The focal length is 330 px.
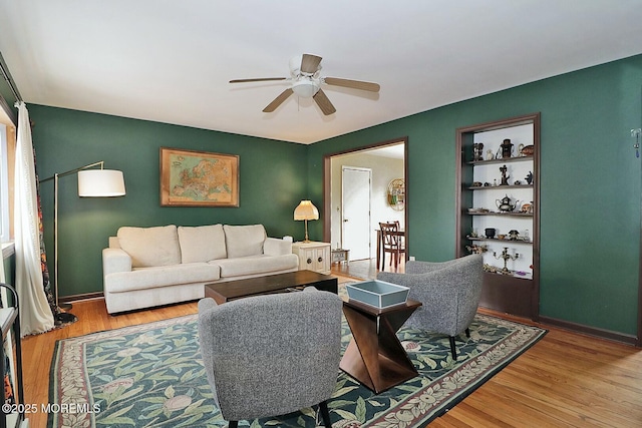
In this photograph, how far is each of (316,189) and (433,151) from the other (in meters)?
2.51

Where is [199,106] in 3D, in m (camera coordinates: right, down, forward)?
(-1.50, -1.32, 4.09)

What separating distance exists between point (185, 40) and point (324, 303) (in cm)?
224

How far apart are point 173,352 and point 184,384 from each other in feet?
1.86

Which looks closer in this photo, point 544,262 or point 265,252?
point 544,262

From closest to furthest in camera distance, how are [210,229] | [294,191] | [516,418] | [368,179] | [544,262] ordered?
1. [516,418]
2. [544,262]
3. [210,229]
4. [294,191]
5. [368,179]

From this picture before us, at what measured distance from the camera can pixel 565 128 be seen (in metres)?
3.20

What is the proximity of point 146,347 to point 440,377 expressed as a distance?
7.62 feet

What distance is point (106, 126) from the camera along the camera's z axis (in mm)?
4418

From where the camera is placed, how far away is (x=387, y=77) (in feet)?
10.6

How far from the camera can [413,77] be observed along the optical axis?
3.25m

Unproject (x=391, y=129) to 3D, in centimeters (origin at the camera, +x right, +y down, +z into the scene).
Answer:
(103, -123, 486)

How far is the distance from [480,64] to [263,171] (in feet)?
12.6

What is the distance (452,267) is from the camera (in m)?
2.47

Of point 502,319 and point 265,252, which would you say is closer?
point 502,319

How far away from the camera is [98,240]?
14.4 feet

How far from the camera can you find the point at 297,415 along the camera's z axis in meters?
1.87

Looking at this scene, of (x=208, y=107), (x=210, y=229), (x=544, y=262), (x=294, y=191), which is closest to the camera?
(x=544, y=262)

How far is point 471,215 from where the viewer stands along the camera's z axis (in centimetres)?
412

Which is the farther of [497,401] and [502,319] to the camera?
[502,319]

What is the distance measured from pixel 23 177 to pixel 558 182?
16.6 ft

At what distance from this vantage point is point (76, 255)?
4.25 meters

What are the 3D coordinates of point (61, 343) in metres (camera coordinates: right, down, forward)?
(-2.23, 1.11, 2.86)
